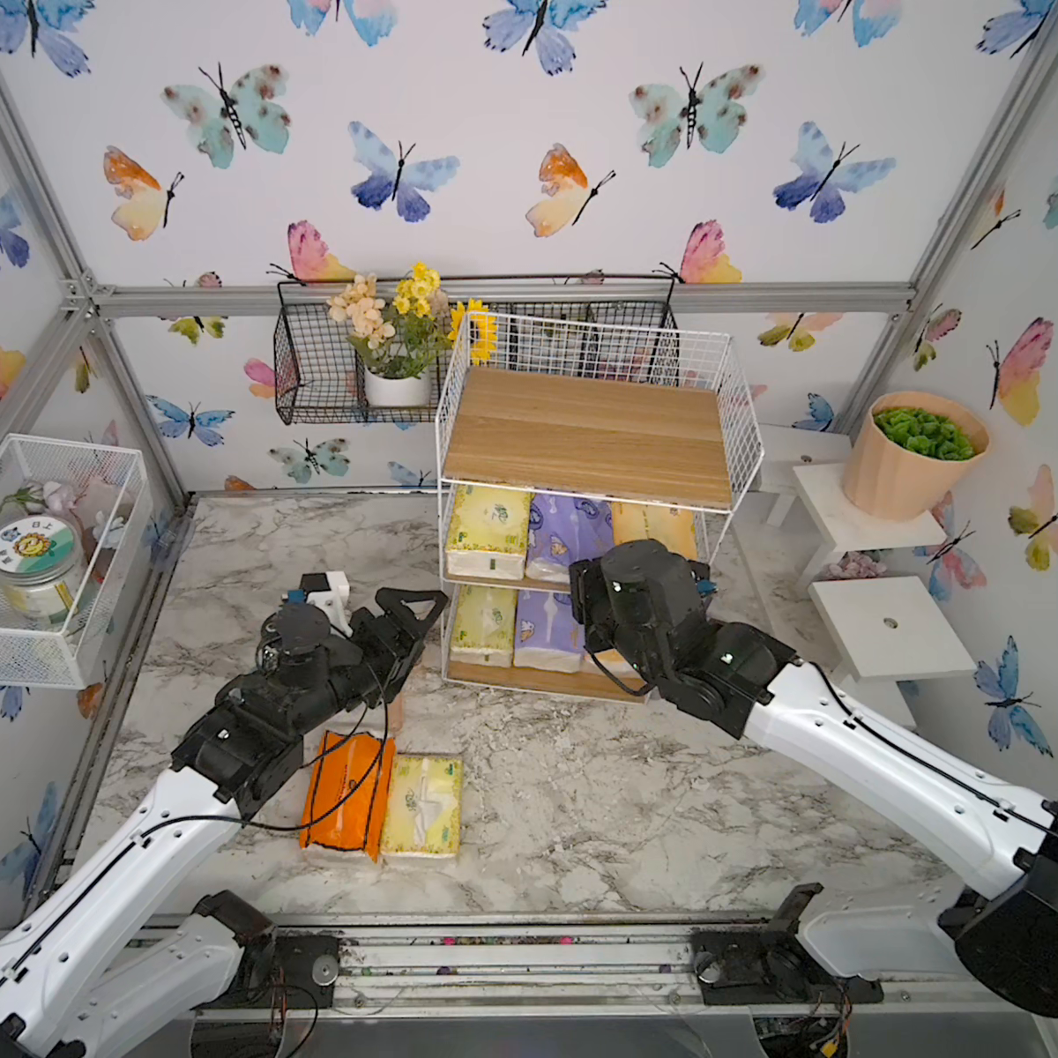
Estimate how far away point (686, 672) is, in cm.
53.8
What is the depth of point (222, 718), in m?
0.564
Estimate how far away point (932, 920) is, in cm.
49.2
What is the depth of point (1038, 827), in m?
0.416
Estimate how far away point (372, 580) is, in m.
1.113
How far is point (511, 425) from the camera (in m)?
0.730
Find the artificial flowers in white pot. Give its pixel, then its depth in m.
(398, 353), 0.939 m
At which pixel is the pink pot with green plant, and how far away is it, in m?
(910, 453), 0.788 m
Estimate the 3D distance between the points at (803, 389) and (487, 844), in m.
0.864
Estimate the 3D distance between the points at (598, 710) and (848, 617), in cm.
35.2
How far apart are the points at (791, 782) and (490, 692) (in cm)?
42.3
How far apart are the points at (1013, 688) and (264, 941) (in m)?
0.906
